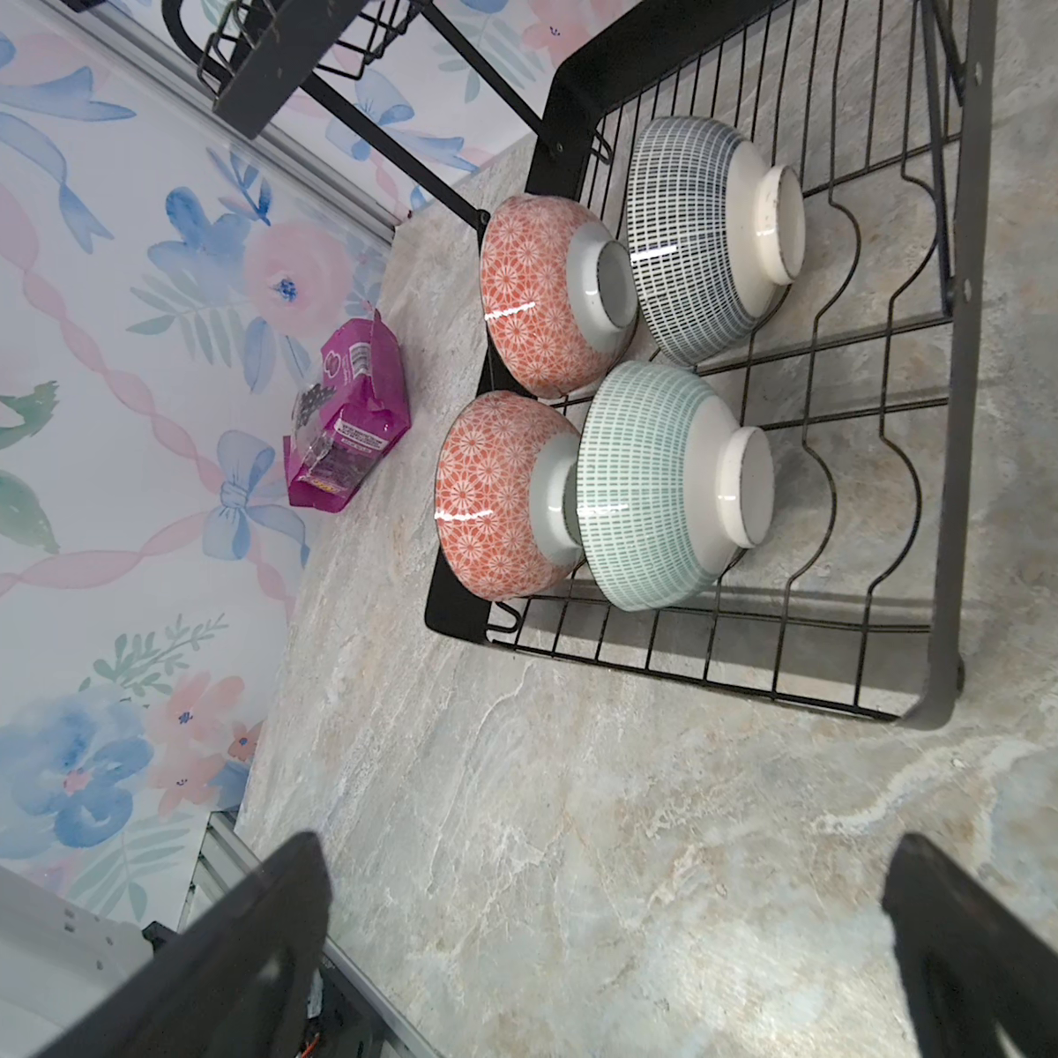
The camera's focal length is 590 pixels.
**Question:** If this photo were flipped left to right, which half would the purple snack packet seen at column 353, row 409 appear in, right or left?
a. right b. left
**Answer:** a

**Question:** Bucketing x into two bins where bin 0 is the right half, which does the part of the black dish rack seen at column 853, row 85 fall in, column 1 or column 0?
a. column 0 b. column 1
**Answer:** a

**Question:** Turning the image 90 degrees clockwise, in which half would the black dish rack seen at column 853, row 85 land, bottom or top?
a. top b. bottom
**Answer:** b

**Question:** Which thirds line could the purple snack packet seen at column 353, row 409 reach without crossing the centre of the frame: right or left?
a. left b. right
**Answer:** a

